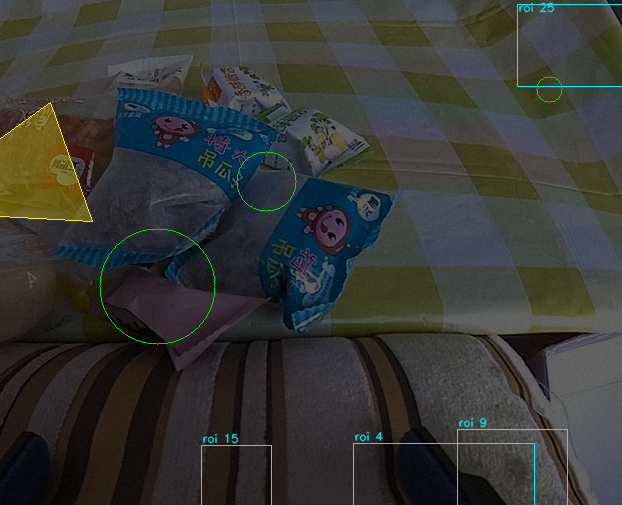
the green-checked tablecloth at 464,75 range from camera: 37.3 centimeters
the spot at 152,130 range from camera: 16.4 centimeters
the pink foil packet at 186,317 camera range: 13.6 centimeters
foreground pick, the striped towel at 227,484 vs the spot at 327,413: the striped towel at 227,484
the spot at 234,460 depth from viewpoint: 9.8 centimeters
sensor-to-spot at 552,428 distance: 13.4 centimeters
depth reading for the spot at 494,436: 11.9 centimeters
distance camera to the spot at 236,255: 16.7 centimeters
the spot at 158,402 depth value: 11.4 centimeters
